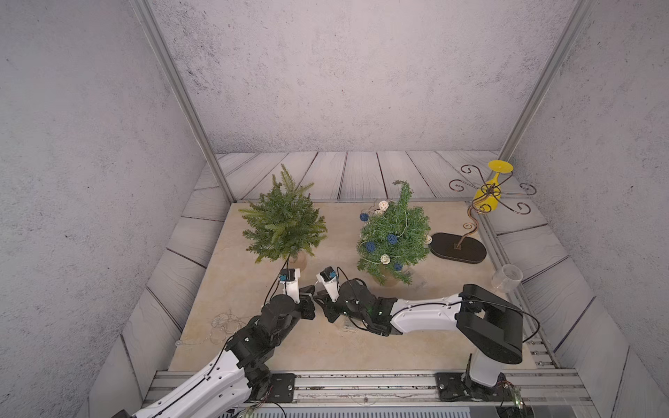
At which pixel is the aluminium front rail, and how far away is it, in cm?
(536, 389), 77.3 cm
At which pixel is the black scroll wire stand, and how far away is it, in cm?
(490, 194), 82.3 cm
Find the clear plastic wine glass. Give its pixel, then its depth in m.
(510, 275), 0.781 m
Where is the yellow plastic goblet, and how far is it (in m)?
(487, 198), 0.839 m
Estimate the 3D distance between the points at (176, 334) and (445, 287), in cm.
93.3
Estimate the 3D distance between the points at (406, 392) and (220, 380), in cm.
50.6
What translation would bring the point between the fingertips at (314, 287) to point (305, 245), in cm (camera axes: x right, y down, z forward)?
-3.1, -12.4, 2.5
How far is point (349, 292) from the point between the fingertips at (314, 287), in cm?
17.9
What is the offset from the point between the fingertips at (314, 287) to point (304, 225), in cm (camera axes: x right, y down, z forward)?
-3.5, -18.4, 2.4
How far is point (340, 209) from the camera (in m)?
1.215
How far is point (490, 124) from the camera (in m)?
0.992
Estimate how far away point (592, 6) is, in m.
0.704
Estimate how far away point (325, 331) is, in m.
0.853
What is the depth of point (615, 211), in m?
0.653
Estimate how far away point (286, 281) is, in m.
0.673
